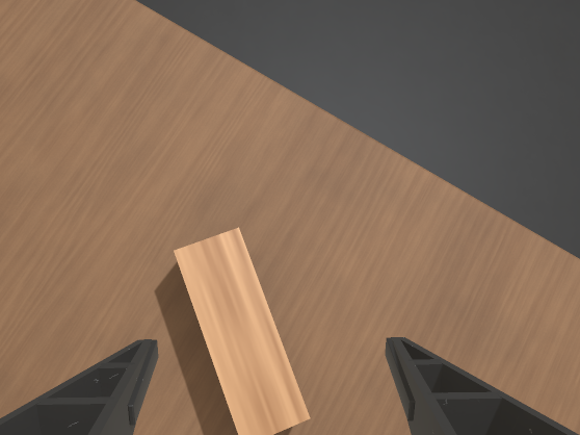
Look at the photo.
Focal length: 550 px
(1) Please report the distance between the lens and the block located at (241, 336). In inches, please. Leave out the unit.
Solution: 12.1
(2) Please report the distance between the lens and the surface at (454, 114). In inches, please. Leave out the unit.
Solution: 52.4
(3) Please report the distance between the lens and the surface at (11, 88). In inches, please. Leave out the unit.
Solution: 14.1
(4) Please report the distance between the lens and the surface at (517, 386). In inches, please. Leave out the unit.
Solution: 14.0
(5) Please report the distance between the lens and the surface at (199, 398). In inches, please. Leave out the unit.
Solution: 13.1
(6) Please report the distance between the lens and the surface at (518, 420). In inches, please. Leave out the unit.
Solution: 4.8
